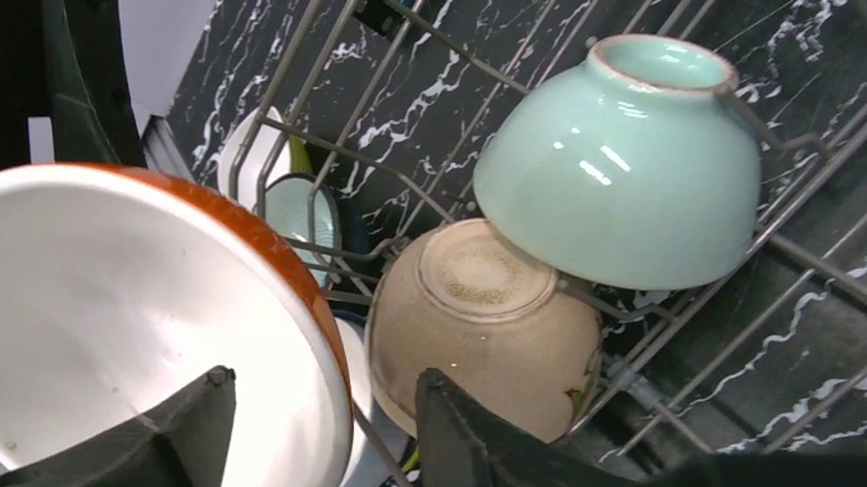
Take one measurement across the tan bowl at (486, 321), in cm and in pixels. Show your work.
True span ≈ 10.1 cm
Opposite edges: (367, 324), (600, 333)
Apparent span = √((600 - 367)² + (333 - 324)²) = 233 px
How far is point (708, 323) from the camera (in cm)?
28.7
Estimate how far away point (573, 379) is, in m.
0.231
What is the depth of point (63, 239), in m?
0.145
